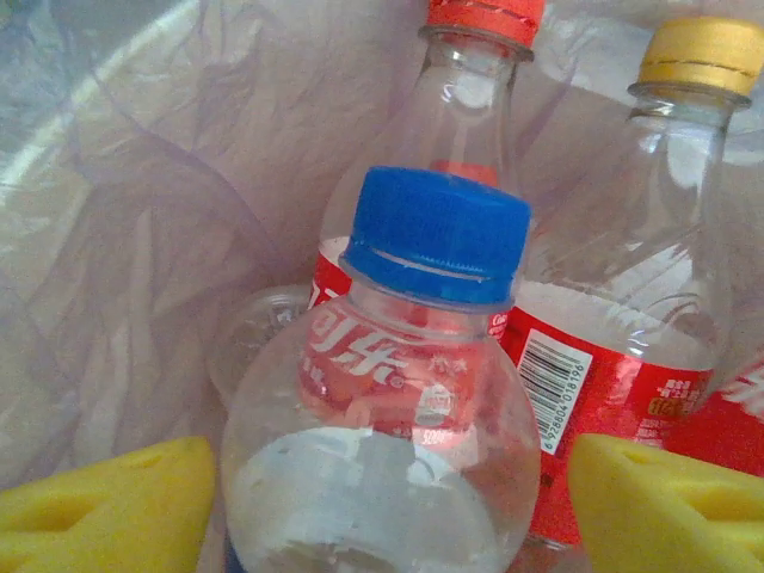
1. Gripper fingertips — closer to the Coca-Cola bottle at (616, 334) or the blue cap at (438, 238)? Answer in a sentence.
For the Coca-Cola bottle at (616, 334) versus the blue cap at (438, 238), the item nearer the tool tip is the blue cap.
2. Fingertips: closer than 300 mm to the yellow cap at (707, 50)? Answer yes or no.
yes
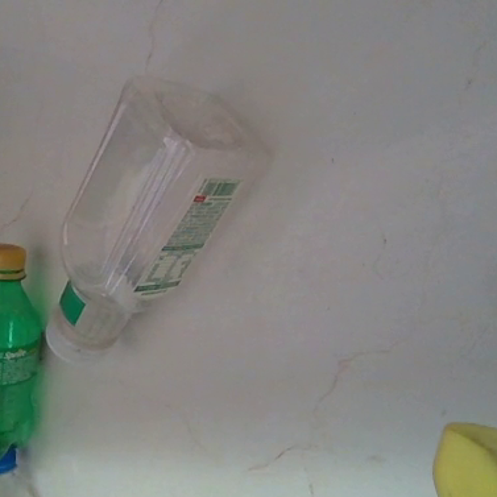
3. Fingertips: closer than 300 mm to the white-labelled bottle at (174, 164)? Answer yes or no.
yes
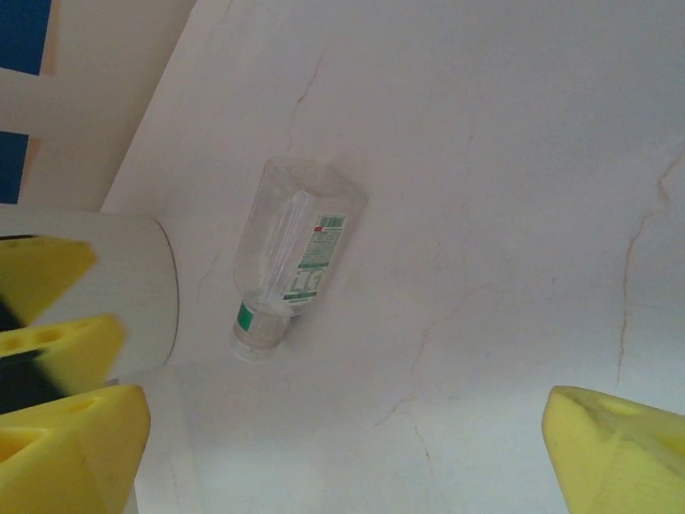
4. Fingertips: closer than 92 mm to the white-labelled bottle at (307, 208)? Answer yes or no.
no
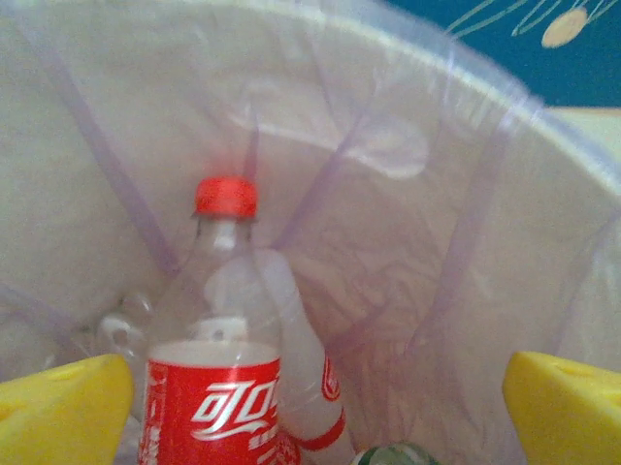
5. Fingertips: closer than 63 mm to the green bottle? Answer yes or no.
no
